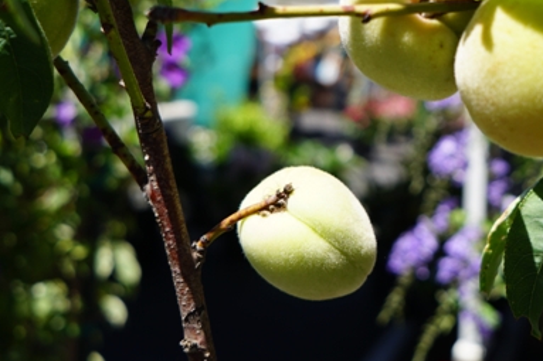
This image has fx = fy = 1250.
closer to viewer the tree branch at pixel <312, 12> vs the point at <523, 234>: the tree branch at pixel <312, 12>
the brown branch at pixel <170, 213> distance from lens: 444mm
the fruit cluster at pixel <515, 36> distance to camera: 403mm
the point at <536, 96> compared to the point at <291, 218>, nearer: the point at <536, 96>
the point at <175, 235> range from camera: 443mm
